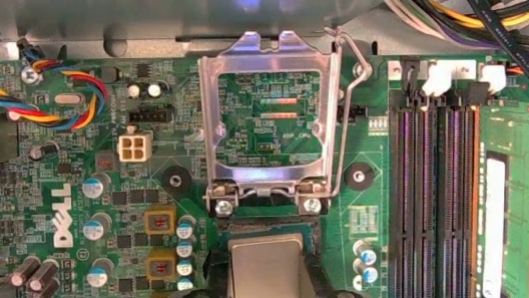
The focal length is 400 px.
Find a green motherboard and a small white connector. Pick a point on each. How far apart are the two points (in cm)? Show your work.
Green motherboard: at (368, 221), depth ≈ 16.7 cm
Small white connector: at (132, 145), depth ≈ 14.8 cm
Difference across the image ≈ 10.0 cm
Depth difference = 16.7 − 14.8 = 1.9 cm
Distance = √(difference across the image² + depth difference²) = √(10.0² + 1.9²) = 10.2 cm
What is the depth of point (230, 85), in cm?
16.2
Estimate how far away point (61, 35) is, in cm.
15.1
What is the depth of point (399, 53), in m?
0.173
